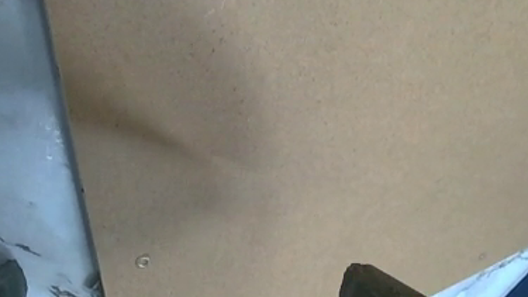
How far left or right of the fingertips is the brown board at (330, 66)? Close to 43 millimetres right.
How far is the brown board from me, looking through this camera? Maybe 164 millimetres.
